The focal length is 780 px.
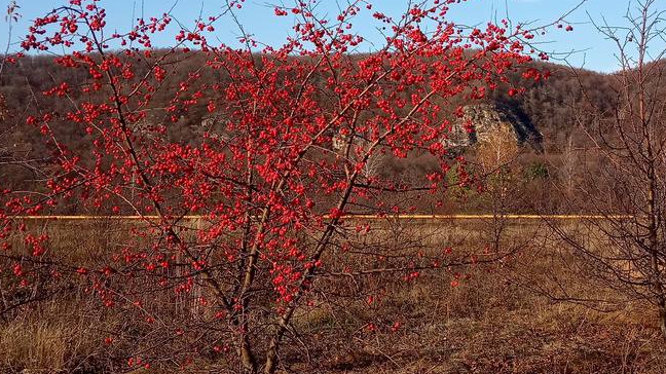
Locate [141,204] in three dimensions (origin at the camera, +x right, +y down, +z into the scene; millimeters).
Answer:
(-1474, 129, 6295)

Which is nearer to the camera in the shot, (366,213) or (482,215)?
(366,213)

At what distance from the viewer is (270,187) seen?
581cm

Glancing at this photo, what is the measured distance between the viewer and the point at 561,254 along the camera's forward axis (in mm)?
10454

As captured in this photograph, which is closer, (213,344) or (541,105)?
(213,344)

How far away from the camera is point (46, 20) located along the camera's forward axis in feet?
16.9

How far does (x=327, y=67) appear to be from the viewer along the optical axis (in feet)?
18.6

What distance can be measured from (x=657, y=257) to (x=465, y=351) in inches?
91.4

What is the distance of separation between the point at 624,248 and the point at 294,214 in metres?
3.29

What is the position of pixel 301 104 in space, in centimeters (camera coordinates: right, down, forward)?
(-22, -60, 567)

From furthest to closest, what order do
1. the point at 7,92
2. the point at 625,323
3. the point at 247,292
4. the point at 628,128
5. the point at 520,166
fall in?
the point at 7,92 → the point at 520,166 → the point at 625,323 → the point at 628,128 → the point at 247,292

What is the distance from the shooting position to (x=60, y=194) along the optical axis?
6.19m

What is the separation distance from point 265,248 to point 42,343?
3.49 m

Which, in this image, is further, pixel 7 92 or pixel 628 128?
pixel 7 92

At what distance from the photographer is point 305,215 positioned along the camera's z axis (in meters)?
5.37

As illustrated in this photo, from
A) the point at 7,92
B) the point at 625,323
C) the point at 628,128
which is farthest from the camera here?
the point at 7,92

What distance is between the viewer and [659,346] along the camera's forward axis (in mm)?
7079

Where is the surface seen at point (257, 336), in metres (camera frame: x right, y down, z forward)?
(-0.56, 1.13, 6.16)

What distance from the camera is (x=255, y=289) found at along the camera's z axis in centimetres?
559

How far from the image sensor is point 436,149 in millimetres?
5042

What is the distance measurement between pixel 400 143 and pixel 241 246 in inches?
54.2

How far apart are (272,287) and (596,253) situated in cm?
336

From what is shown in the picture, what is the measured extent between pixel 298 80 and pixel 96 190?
1.68 m
